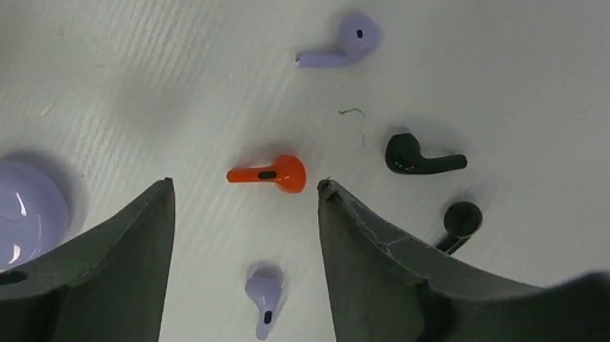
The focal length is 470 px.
Which way would you flick the lilac earbud at x=360, y=37, right or left from the camera's view, to shrink its gap to the black earbud at x=464, y=217? right
A person stands opposite the camera, facing it. Is 'reach right from the black earbud at x=464, y=217' the right advice for getting the lilac earbud at x=360, y=37? yes
